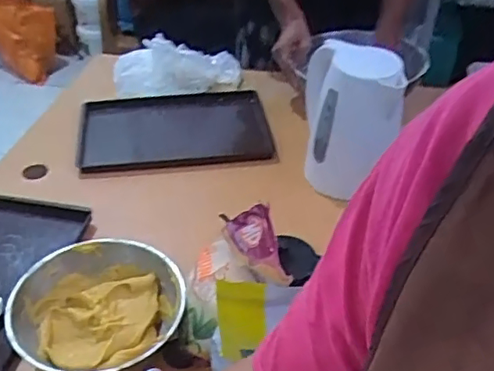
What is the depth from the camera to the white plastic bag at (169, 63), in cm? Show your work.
Edges: (112, 70), (238, 62)
Real span across the line of sight: about 27.7 cm
Span in the image = sqrt((238 - 112)^2 + (70 - 62)^2) = 126 px
Focal length: about 570 px
Depth = focal length * real span / span in the image = 570 * 27.7 / 126 = 125.3 cm
